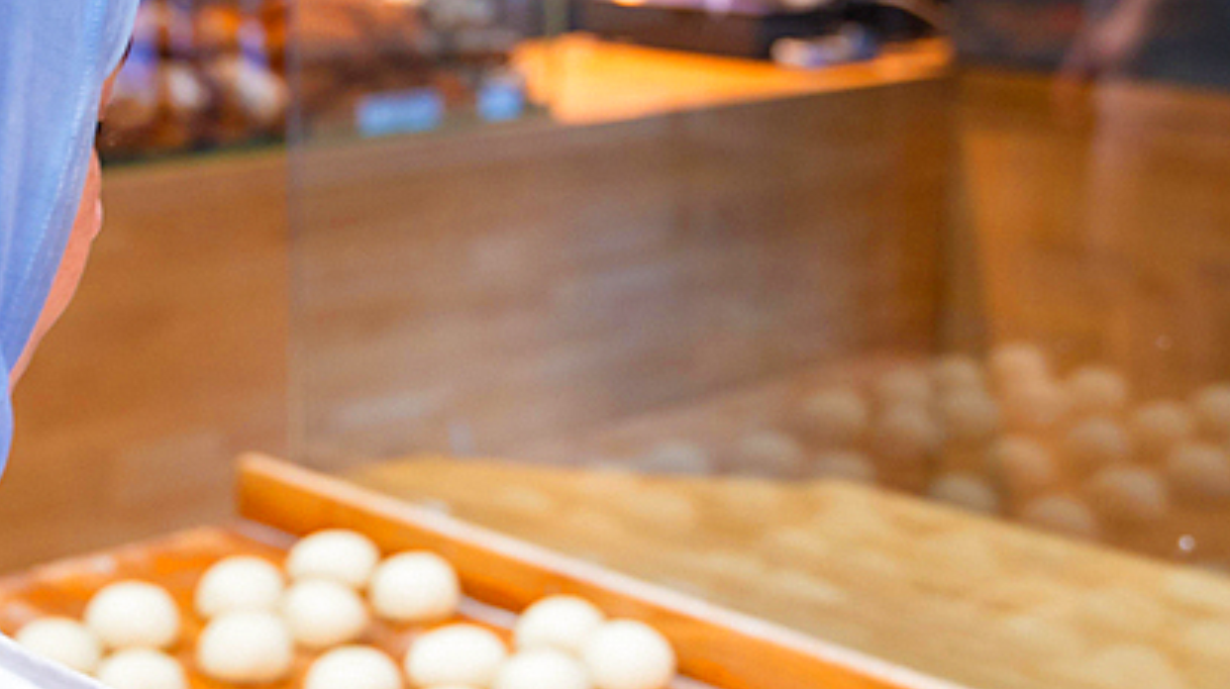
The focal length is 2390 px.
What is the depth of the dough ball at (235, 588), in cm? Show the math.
Edges: (194, 591), (285, 580)
Real size ≈ 8.4 cm
Size in pixels = sqrt((285 - 194)^2 + (591 - 580)^2) = 92 px
Depth = focal length * real size / size in pixels = 2390 * 8.4 / 92 = 218.2 cm
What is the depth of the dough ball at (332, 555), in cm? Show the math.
Edges: (289, 551), (378, 563)
Real size ≈ 8.6 cm
Size in pixels = sqrt((378 - 289)^2 + (563 - 551)^2) = 90 px
Depth = focal length * real size / size in pixels = 2390 * 8.6 / 90 = 228.4 cm
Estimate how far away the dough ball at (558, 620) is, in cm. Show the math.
Edges: (516, 620), (601, 626)
Real size ≈ 7.4 cm
Size in pixels = sqrt((601 - 516)^2 + (626 - 620)^2) = 85 px
Depth = focal length * real size / size in pixels = 2390 * 7.4 / 85 = 208.1 cm
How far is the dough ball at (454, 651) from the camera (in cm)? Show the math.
Edges: (405, 656), (505, 655)
Real size ≈ 8.4 cm
Size in pixels = sqrt((505 - 405)^2 + (656 - 655)^2) = 100 px
Depth = focal length * real size / size in pixels = 2390 * 8.4 / 100 = 200.8 cm
